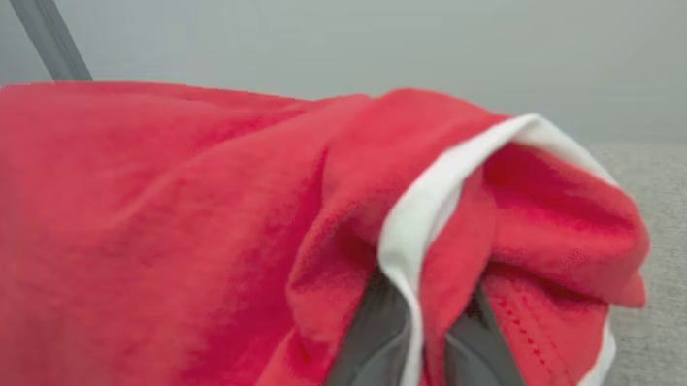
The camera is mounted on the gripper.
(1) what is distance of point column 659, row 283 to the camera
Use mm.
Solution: Roughly 167 mm from the viewpoint.
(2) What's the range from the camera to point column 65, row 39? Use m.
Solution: Somewhere near 0.703 m.
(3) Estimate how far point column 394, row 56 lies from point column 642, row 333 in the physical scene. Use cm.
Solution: Close to 46.5 cm.
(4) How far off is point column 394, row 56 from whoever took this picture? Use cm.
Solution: The depth is 56.5 cm.
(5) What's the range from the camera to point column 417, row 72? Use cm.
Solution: 56.6 cm or so.
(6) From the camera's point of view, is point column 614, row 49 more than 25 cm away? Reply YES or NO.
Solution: YES
